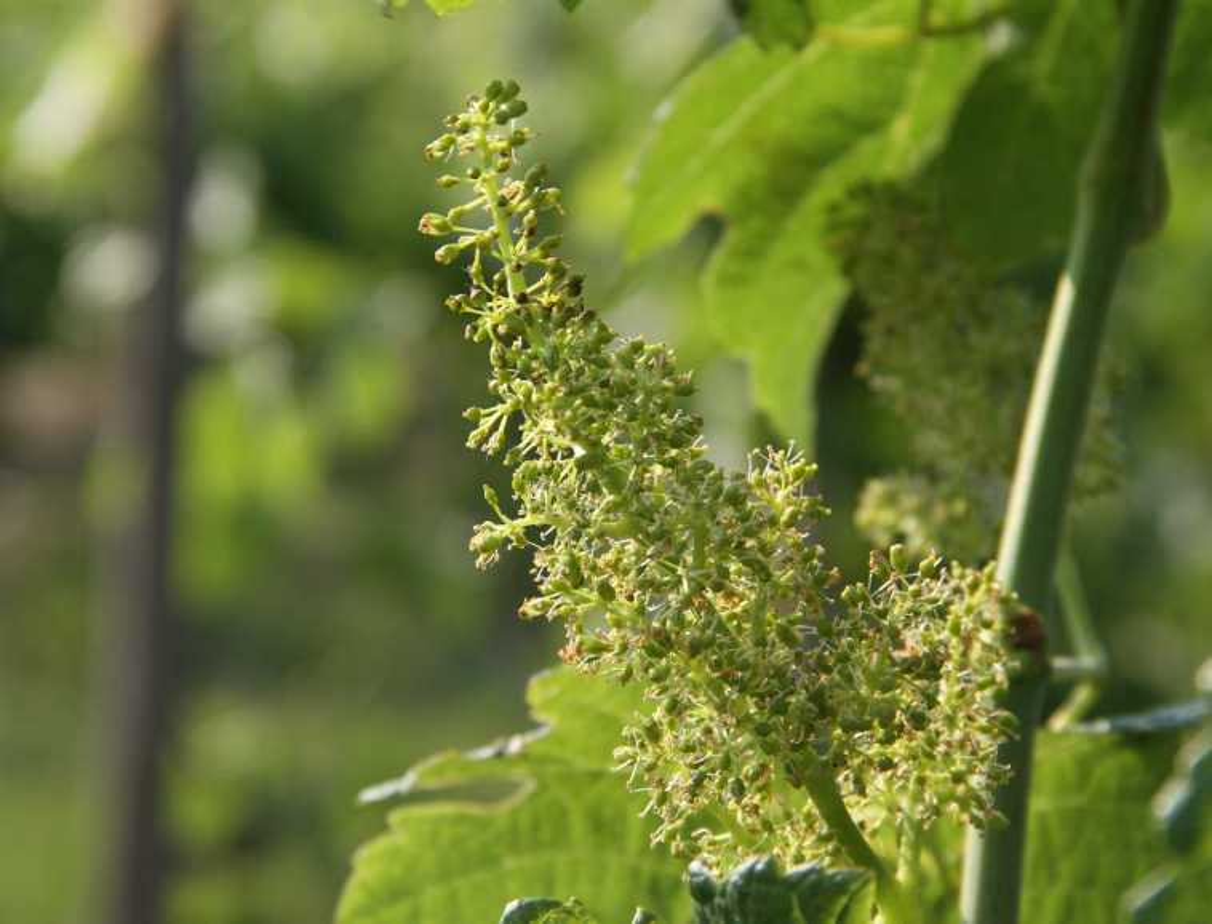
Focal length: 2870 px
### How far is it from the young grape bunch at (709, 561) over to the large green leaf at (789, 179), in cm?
approx. 14.4cm

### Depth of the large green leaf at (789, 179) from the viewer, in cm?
approx. 45.4cm

